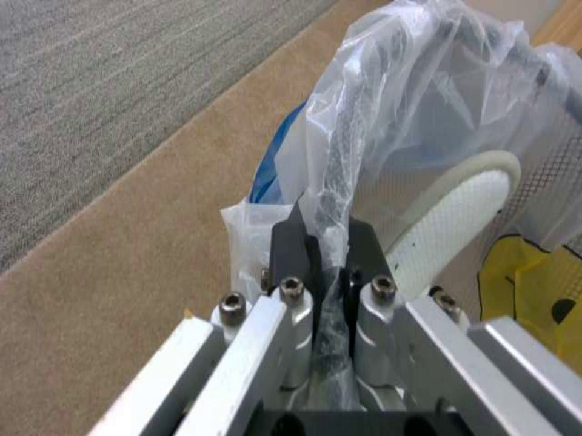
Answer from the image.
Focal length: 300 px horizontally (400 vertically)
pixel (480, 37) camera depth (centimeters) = 15.0
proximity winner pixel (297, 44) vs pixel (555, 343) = pixel (555, 343)
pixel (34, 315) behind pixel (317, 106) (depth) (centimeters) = 27.7
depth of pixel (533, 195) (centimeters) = 19.3
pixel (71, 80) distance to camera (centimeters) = 57.5
